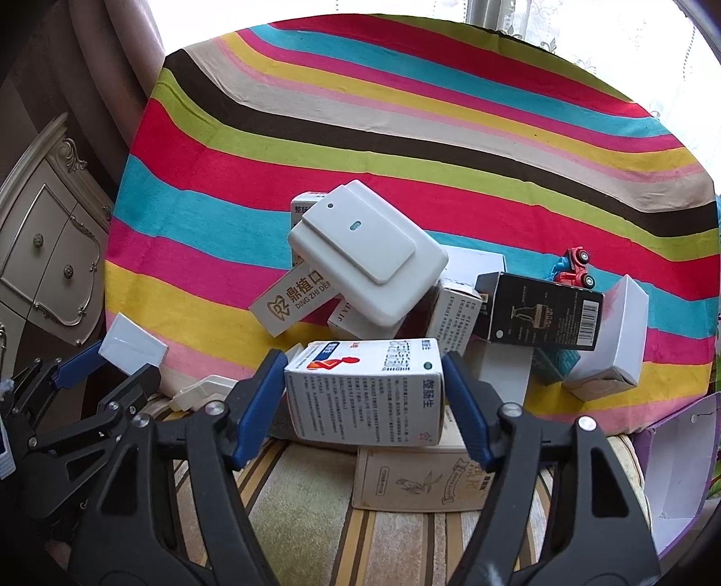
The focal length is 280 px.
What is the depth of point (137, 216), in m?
0.21
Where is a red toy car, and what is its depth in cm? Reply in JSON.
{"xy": [575, 266], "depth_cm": 19.1}
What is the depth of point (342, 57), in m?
0.36
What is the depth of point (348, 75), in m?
0.36
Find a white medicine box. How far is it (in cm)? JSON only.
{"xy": [365, 387], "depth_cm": 10.3}
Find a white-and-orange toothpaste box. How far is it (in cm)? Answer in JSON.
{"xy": [293, 299], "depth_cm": 17.6}
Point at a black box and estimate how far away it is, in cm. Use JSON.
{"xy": [538, 310], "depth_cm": 13.0}
